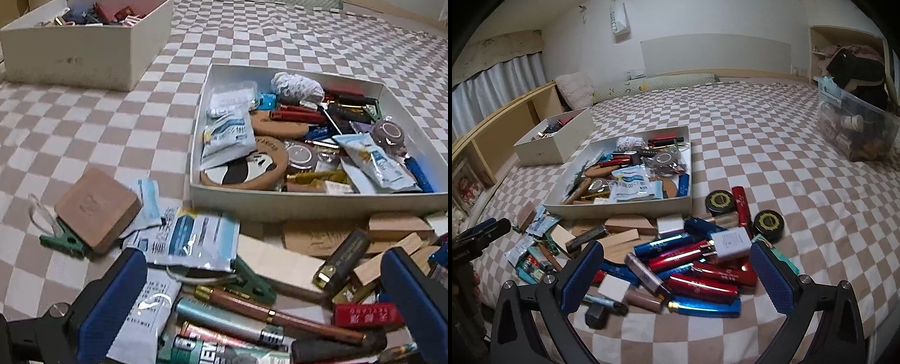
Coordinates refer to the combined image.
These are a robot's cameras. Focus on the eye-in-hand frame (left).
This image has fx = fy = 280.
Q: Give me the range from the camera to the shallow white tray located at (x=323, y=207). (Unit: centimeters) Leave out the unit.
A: 24.8
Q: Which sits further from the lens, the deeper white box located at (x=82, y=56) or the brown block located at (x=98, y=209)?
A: deeper white box
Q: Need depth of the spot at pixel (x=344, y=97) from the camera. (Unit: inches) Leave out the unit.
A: 16.7
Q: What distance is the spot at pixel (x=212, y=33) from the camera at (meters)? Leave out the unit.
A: 0.627
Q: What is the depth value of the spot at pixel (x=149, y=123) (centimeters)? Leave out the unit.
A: 37.8
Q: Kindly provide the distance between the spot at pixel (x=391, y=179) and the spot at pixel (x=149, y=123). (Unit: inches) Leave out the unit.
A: 12.5
